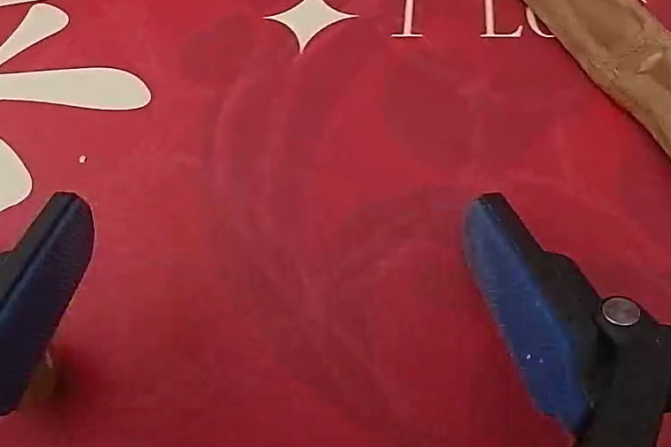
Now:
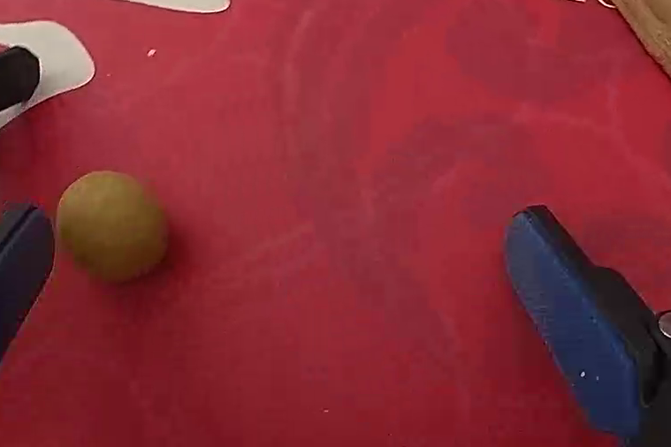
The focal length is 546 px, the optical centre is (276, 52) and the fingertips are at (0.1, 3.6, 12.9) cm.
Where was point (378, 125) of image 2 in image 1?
[313, 214]
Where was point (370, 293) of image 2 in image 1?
[324, 393]
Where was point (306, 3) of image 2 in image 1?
[228, 86]
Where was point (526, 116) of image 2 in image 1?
[469, 180]
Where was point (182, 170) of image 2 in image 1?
[123, 286]
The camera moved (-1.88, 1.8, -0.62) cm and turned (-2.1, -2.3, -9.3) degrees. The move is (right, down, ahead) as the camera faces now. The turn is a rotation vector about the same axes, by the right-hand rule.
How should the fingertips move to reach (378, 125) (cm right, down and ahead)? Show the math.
Same point in image 1: (313, 214)
Lens distortion: small
With the camera's turn undone = (313, 214) rotated by (2.1, 2.3, 9.3) degrees = (310, 198)
Disparity in y = 198 - 125 = 73 px
Pixels from centre = 198 - 52 = 146 px
Depth = (focal length * move down - pixels from centre * move ahead) / disparity = (546 * 1.8 - 146 * (-0.62)) / 73 = (982.8 - (-90.52)) / 73 = 1073.32 / 73 = 14.7 cm
Right of the camera = (x - centre x) * depth / focal length = (378 - 276) * 14.7 / 546 = 2.7 cm
Down from the camera = (y - centre y) * depth / focal length = (125 - 52) * 14.7 / 546 = 2.0 cm
From the fingertips = (right, down, depth) - fingertips = (2.7, 2.0, 14.7) - (0.1, 3.6, 12.9) = (2.6, -1.6, 1.8) cm
If I closed now, would that point be between the fingertips? no
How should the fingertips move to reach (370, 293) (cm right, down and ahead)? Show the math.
Same point in image 1: (324, 393)
Lens distortion: too large to triangulate
Depth: about 11.4 cm
Right of the camera: about 2.1 cm
Down from the camera: about 5.5 cm
From the fingertips = (right, down, depth) - fingertips = (2.1, 5.5, 11.4) - (0.1, 3.6, 12.9) = (2.0, 1.9, -1.5) cm
If I closed now, would that point be between the fingertips? maybe
